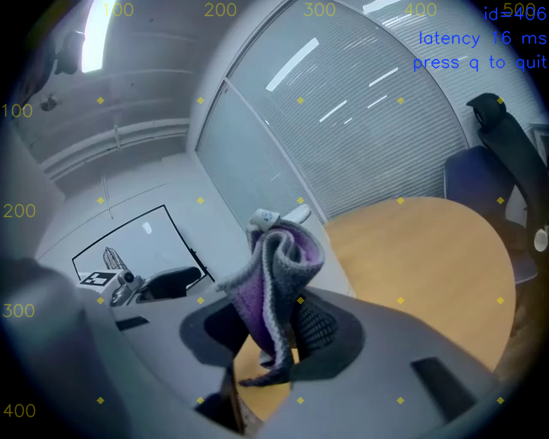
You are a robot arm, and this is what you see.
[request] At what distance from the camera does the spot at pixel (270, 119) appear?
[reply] approx. 85.2 cm
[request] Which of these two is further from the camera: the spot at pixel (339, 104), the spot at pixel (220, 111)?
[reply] the spot at pixel (220, 111)
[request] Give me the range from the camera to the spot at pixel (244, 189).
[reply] approx. 134.3 cm
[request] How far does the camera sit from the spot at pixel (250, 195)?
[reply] approx. 133.2 cm
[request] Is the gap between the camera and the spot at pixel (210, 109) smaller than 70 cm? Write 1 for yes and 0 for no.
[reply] 0
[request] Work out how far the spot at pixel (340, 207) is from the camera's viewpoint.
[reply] approx. 86.1 cm
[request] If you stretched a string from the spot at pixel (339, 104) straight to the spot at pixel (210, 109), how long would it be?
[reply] approx. 134.6 cm
